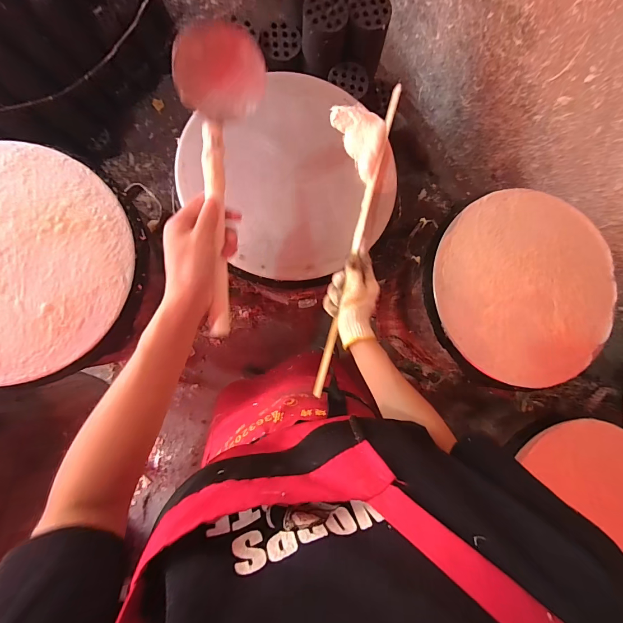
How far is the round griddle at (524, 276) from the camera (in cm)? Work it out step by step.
Edge pixels: (524, 188), (524, 388)
Real span ≈ 38.1 cm
Apparent span = 388 - 188 = 200 px
Focal length ≈ 330 px
Depth = focal length * real span / apparent span = 330 * 38.1 / 200 = 62.9 cm
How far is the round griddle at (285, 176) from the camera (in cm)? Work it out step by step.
Edge pixels: (174, 176), (397, 176)
Real span ≈ 38.5 cm
Apparent span = 397 - 174 = 223 px
Depth = focal length * real span / apparent span = 330 * 38.5 / 223 = 57.0 cm
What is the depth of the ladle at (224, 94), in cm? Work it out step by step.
Edge pixels: (218, 19), (218, 337)
Real span ≈ 36.0 cm
Apparent span = 337 - 19 = 318 px
Depth = focal length * real span / apparent span = 330 * 36.0 / 318 = 37.4 cm
